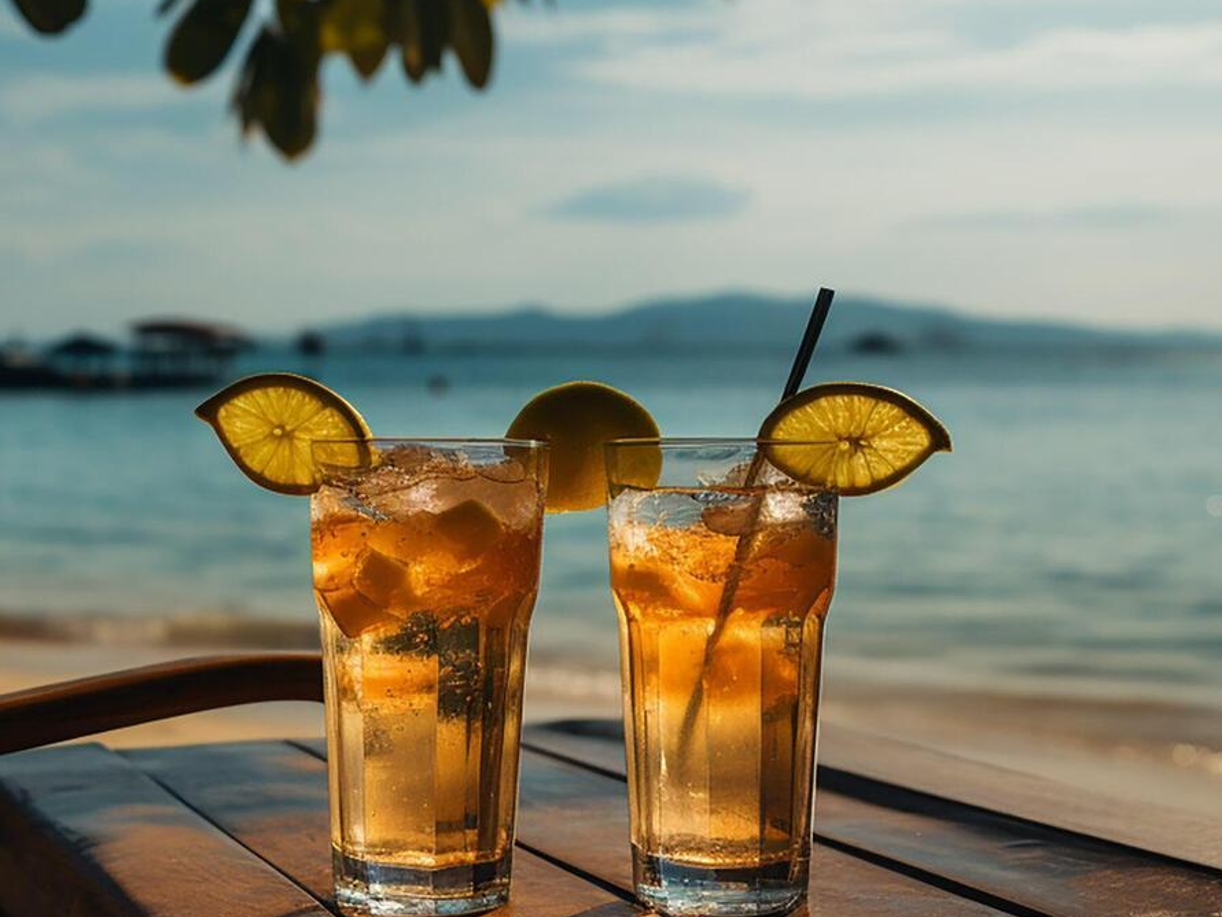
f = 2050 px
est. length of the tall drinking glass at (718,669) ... 5.9 in
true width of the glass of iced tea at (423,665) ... 2.4 in
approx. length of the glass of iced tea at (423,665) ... 5.9 in
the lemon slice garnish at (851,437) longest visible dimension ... 2.4 in
